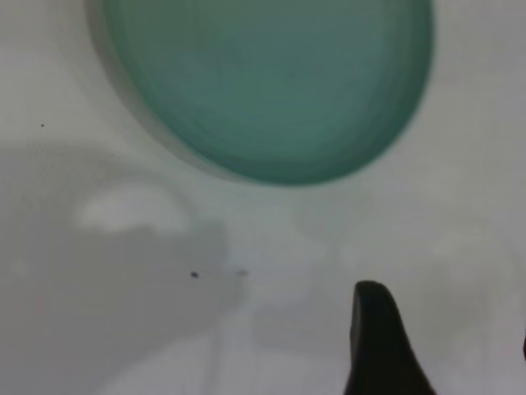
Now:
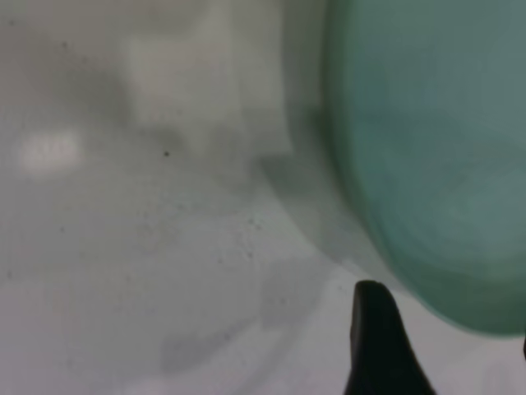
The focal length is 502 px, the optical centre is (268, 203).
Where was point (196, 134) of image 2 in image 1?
[62, 114]
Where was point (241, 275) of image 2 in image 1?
[122, 193]
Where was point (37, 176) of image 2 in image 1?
out of view
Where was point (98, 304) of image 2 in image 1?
[33, 224]
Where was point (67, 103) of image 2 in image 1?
out of view
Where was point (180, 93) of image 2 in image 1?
[44, 94]
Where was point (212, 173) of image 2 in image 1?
[80, 135]
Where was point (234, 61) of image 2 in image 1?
[71, 68]
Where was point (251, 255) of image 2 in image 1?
[124, 180]
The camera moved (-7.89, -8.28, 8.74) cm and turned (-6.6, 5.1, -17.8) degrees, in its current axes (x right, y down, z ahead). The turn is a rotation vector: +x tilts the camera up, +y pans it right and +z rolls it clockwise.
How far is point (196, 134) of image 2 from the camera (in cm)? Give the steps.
Same point in image 1: (62, 114)
Lens distortion: small
Without the rotation = (62, 114) rotated by (6.6, -5.1, 17.8) degrees = (50, -22)
Shift in y = -22 - 134 = -156 px
Pixels from centre = -22 - 203 = -225 px
Depth = (focal length * move down - pixels from centre * move ahead) / shift = (502 * (-8.28) - (-225) * 8.74) / (-156) = (-4156.56 - (-1966.5)) / (-156) = -2190.06 / (-156) = 14.0 cm
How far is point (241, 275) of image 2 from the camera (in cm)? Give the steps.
Same point in image 1: (122, 193)
Lens distortion: small
Without the rotation = (122, 193) rotated by (6.6, -5.1, 17.8) degrees = (90, 81)
Shift in y = 81 - 275 = -194 px
Pixels from centre = 81 - 203 = -122 px
Depth = (focal length * move down - pixels from centre * move ahead) / shift = (502 * (-8.28) - (-122) * 8.74) / (-194) = (-4156.56 - (-1066.28)) / (-194) = -3090.28 / (-194) = 15.9 cm
